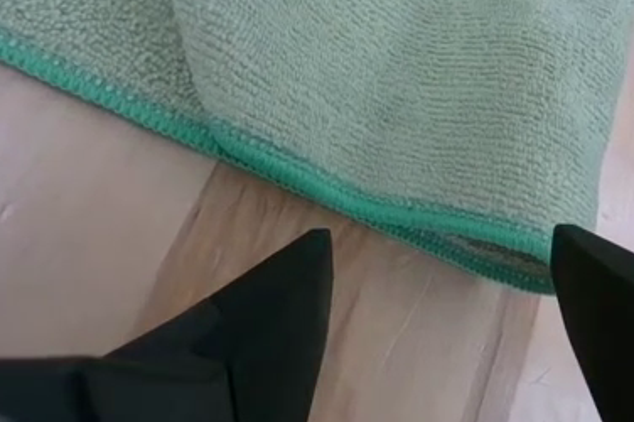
State the distance between the gripper fingertips and the green hem at 405,218. 2.2 cm
The towel at 344,9: how do the jaws need to move on all three axes to get there? 2.2 cm to the left, then 4.3 cm up, then 4.7 cm forward
